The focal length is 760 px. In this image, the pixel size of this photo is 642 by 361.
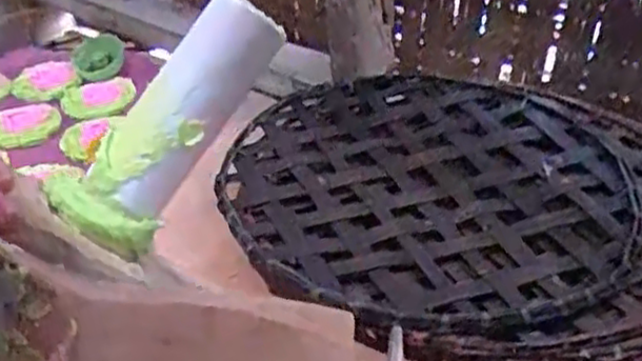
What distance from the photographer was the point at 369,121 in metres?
0.769

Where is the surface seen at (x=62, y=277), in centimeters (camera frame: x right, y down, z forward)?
(-6.8, 2.5, 19.4)

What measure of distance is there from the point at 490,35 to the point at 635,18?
0.151 meters

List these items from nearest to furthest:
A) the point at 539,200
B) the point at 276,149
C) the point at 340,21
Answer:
1. the point at 539,200
2. the point at 276,149
3. the point at 340,21

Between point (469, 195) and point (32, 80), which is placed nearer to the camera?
point (469, 195)

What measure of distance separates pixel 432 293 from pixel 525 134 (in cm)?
25.2

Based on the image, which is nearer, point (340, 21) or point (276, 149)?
point (276, 149)

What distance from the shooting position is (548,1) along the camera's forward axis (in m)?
0.818

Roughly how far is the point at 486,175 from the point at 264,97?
0.336 metres

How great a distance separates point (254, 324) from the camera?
0.671 ft

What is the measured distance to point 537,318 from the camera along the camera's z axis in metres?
0.519

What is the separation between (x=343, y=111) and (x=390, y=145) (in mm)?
75

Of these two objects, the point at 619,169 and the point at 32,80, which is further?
the point at 32,80

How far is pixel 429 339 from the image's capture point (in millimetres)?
520

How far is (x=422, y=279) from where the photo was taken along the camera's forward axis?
56.9 centimetres

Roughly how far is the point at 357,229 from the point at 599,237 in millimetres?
190

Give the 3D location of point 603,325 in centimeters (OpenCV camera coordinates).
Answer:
(19.5, 10.1, 52.9)

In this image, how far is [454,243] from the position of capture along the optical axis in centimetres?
60.7

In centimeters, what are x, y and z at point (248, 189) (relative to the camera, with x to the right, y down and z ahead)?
(-6.4, 0.9, 67.0)

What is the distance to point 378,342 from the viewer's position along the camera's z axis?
0.532 m

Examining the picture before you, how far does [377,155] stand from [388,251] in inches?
5.73

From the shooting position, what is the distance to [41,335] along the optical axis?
0.623 ft

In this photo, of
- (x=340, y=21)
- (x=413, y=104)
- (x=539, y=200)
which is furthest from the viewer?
(x=340, y=21)
